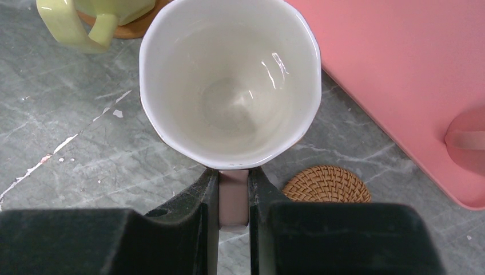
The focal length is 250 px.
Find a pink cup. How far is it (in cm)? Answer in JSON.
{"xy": [465, 134], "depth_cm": 18.8}
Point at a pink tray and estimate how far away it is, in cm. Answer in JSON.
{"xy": [403, 47], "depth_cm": 25.0}
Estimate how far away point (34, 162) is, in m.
0.206
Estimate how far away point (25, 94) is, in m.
0.206
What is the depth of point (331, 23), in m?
0.241
